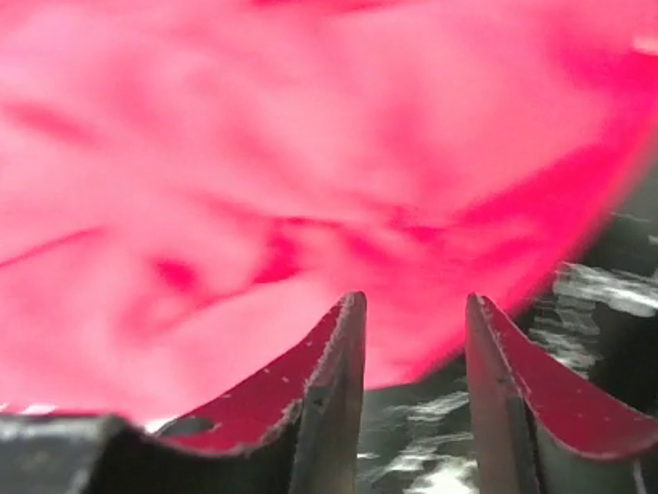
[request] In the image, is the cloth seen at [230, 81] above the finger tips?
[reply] Yes.
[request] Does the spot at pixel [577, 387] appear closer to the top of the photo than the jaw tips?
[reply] No.
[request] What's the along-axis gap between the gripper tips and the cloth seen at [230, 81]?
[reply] 11.1 centimetres.
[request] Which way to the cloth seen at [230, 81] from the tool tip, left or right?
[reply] Left.
